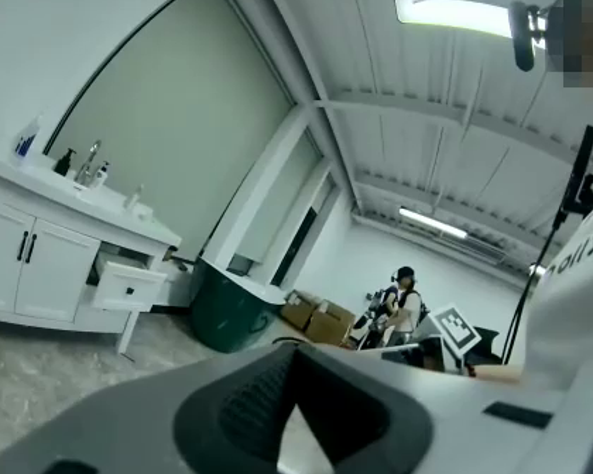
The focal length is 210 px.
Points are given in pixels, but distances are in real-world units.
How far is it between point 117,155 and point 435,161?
320.4 cm

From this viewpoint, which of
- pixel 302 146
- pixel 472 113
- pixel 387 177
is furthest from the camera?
pixel 387 177

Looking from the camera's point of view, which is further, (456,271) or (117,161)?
(456,271)

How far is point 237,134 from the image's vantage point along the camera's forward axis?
1.849 metres

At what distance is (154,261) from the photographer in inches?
39.35

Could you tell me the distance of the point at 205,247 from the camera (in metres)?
2.050

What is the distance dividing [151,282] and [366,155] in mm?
3151

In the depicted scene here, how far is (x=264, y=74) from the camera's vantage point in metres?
1.770

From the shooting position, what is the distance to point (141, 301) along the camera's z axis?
0.841 meters

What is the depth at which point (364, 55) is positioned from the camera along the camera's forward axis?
157.7 cm

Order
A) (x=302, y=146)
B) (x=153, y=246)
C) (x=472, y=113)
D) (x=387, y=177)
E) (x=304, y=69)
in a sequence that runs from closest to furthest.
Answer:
(x=153, y=246), (x=472, y=113), (x=304, y=69), (x=302, y=146), (x=387, y=177)

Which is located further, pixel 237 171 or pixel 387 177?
pixel 387 177

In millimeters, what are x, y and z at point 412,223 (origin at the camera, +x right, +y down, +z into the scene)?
(2346, -276, 3980)

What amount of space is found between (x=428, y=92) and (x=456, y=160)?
0.904 metres

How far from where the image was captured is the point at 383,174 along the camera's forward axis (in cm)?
327.9

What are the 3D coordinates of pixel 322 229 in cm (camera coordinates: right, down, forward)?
(44.5, -13.3, 361.3)

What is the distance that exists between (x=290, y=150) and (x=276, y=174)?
0.328 meters

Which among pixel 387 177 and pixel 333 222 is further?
pixel 333 222

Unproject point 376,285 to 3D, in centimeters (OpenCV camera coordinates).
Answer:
(165.3, 101.1, 420.0)

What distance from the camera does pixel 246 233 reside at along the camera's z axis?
7.995 ft

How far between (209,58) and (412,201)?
3203 millimetres

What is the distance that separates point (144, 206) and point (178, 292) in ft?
2.759

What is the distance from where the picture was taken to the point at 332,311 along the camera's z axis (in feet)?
10.050
